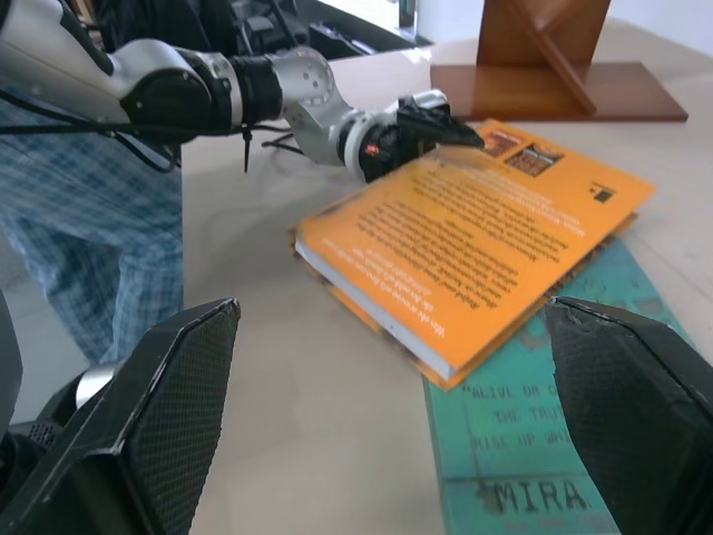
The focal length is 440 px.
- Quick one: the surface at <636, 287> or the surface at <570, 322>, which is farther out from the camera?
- the surface at <636, 287>
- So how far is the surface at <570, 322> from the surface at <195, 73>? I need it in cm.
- 34.9 centimetres
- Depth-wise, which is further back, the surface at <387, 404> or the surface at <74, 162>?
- the surface at <74, 162>
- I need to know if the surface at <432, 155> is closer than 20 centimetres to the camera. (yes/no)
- no
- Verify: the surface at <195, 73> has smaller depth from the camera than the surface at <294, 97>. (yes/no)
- yes
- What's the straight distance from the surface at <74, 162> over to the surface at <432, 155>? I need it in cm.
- 49.0 centimetres
